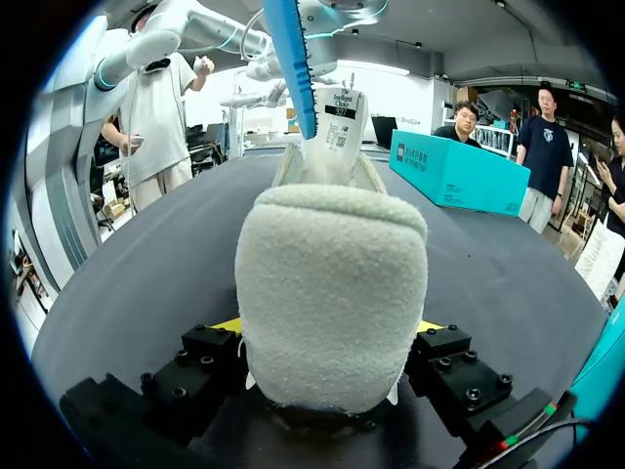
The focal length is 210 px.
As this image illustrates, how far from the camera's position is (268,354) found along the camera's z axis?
61 mm

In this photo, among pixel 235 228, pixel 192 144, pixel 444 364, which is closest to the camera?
pixel 444 364

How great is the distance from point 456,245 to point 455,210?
0.158m

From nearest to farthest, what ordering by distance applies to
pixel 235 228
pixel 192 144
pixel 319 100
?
pixel 319 100 → pixel 235 228 → pixel 192 144

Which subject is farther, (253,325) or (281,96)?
(281,96)

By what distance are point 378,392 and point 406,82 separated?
17.378ft

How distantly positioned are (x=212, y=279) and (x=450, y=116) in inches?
215.49

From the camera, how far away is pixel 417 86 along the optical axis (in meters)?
3.435

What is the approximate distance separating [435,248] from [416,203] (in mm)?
165

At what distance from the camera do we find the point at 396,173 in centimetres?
60.0

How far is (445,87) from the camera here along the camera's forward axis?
10.845 ft

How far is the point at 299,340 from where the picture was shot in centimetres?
5.8

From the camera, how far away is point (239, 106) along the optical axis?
4.864ft

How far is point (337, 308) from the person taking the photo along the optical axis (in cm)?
5.5

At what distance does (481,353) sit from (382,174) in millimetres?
543

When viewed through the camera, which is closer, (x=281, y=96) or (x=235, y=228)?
(x=235, y=228)

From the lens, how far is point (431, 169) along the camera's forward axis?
1.277 ft

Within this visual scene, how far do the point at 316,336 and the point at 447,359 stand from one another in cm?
5.3

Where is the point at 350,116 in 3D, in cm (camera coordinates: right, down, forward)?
(1.8, -10.3, 14.8)

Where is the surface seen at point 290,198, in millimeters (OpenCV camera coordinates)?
(-11, -12, 57)

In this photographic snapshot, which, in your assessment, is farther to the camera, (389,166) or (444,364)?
(389,166)

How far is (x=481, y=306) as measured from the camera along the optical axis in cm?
15.3

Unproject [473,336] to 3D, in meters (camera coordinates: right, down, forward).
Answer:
(0.122, 0.080, 0.126)
